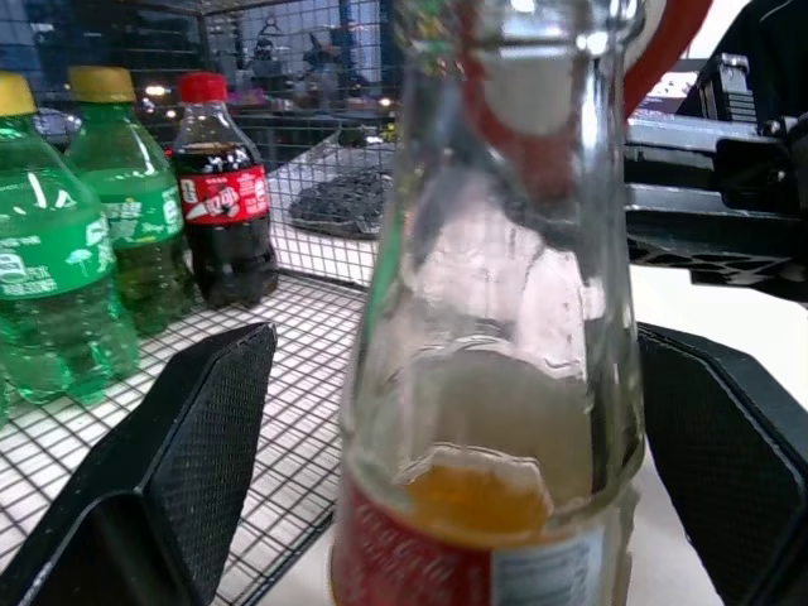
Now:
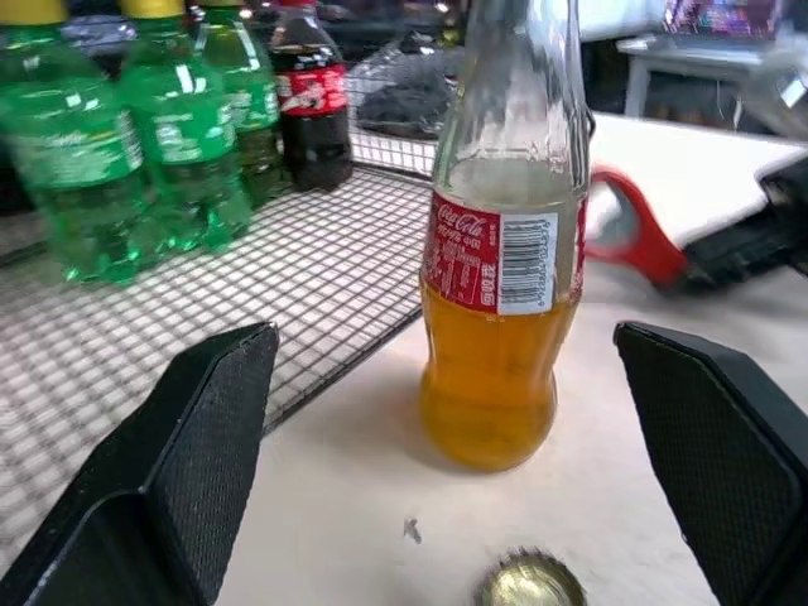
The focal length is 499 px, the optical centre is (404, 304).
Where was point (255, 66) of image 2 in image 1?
[150, 169]
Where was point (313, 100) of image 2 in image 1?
[225, 207]
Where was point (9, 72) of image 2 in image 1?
out of view
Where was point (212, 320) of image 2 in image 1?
hidden
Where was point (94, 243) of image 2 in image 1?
out of view
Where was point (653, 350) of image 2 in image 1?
on the gripper
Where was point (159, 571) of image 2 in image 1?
on the gripper
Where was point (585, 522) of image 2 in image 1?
out of view
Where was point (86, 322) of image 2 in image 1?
out of view
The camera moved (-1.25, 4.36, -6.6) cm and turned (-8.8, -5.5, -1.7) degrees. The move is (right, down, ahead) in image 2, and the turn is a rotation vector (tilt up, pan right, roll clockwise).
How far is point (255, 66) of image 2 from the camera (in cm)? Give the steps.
In image 1: (150, 169)
Lens distortion: small
Without the rotation = (150, 169) rotated by (8.8, 5.5, 1.7) degrees = (201, 83)
Disparity in x = 201 - 255 = -54 px
Pixels from centre = 201 - 404 = -203 px
Depth = (focal length * move right - pixels from centre * move ahead) / disparity = (499 * (-1.25) - (-203) * (-6.6)) / (-54) = (-623.75 - 1339.8) / (-54) = -1963.55 / (-54) = 36.4 cm
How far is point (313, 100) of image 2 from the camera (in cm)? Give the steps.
In image 1: (225, 207)
Lens distortion: small
Without the rotation = (225, 207) rotated by (8.8, 5.5, 1.7) degrees = (275, 124)
Disparity in x = 275 - 313 = -38 px
Pixels from centre = 275 - 404 = -129 px
Depth = (focal length * move right - pixels from centre * move ahead) / disparity = (499 * (-1.25) - (-129) * (-6.6)) / (-38) = (-623.75 - 851.4) / (-38) = -1475.15 / (-38) = 38.8 cm
